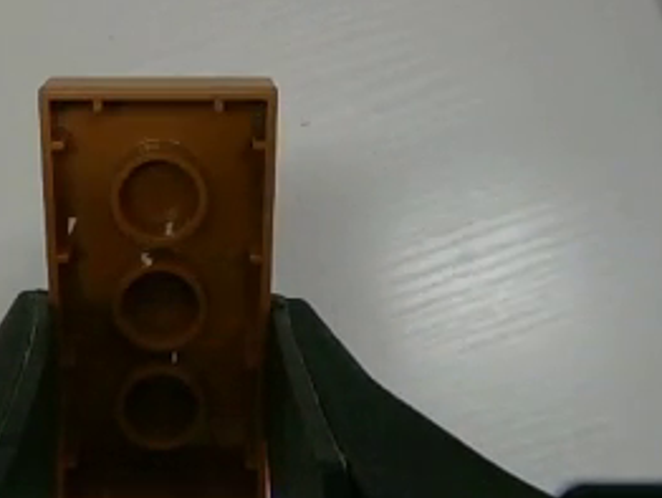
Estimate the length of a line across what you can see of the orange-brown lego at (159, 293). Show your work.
Physical span ≈ 3.0 cm
Endpoints: (51, 293), (269, 293)
Apparent span = 269 − 51 = 218 px
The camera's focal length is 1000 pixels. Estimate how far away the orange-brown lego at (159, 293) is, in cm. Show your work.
Depth = focal length × physical span / apparent span = 1000 × 3.0 / 218 = 13.8 cm
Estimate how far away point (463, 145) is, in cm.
34.3
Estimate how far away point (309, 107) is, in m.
0.35
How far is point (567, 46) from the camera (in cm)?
34.2
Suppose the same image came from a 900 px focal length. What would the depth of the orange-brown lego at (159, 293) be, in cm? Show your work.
Depth = focal length × physical span / apparent span = 900 × 3.0 / 218 = 12.4 cm
